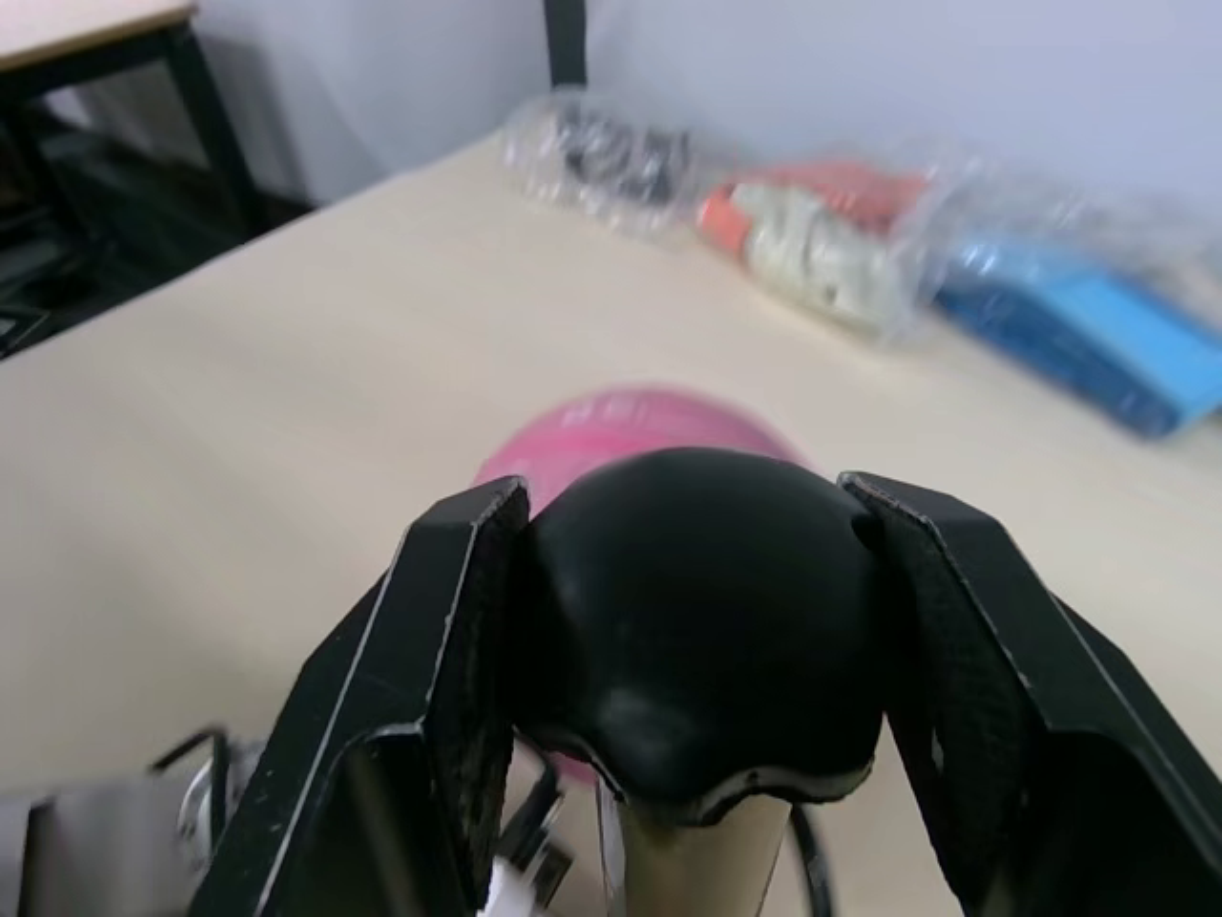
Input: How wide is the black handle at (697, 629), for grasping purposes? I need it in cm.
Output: I'd put it at 3.7 centimetres.
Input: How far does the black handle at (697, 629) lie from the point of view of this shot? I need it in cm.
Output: 7.0 centimetres, roughly.
